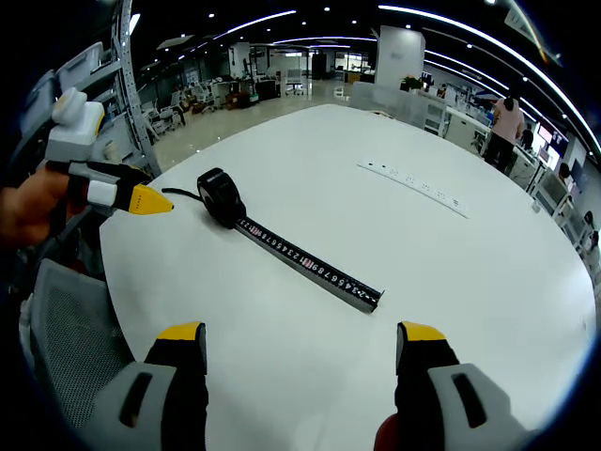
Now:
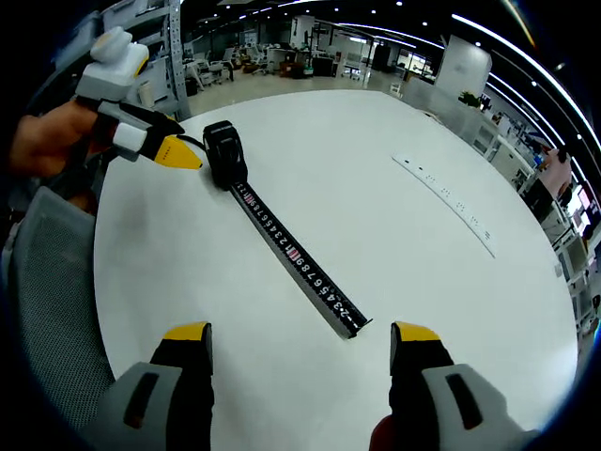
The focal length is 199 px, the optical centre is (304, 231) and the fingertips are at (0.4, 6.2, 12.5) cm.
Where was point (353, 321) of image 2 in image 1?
[371, 297]
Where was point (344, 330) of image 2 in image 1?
[365, 306]
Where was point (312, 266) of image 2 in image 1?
[325, 267]
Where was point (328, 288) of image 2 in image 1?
[343, 280]
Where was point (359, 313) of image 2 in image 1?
[372, 290]
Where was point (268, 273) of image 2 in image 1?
[292, 284]
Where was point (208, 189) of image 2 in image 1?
[214, 230]
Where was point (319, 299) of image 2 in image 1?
[340, 290]
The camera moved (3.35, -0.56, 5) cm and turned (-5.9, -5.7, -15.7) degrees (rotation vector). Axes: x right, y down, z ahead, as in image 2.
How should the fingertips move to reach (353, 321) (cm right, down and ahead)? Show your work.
In image 1: (371, 297)
Lens distortion: small
Corrected for the turn = (371, 297) rotated by (5.9, 5.7, 15.7) degrees = (373, 295)
Disparity in y = 295 - 321 = -26 px
Pixels from centre = 295 - 231 = 64 px
Depth = (focal length × move down - pixels from centre × move ahead) / disparity = (199 × (-0.56) - 64 × 5) / (-26) = (-111.44 - 320) / (-26) = -431.44 / (-26) = 16.6 cm
Right of the camera ≈ 4.5 cm
Down from the camera ≈ 8.3 cm
From the fingertips = (right, down, depth) - fingertips = (4.5, 8.3, 16.6) - (0.4, 6.2, 12.5) = (4.1, 2.1, 4.1) cm
If I closed now, would that point be between the fingertips? no
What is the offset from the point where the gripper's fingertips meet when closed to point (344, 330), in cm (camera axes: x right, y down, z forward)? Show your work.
In image 1: (365, 306)
Lens distortion: small
Corrected for the turn = (365, 306) rotated by (5.9, 5.7, 15.7) degrees = (364, 302)
Disparity in y = 302 - 330 = -28 px
Pixels from centre = 302 - 231 = 71 px
Depth = (focal length × move down - pixels from centre × move ahead) / disparity = (199 × (-0.56) - 71 × 5) / (-28) = (-111.44 - 355) / (-28) = -466.44 / (-28) = 16.7 cm
Right of the camera ≈ 3.7 cm
Down from the camera ≈ 9.2 cm
From the fingertips = (right, down, depth) - fingertips = (3.7, 9.2, 16.7) - (0.4, 6.2, 12.5) = (3.3, 3.0, 4.2) cm
If I closed now, would that point be between the fingertips? no
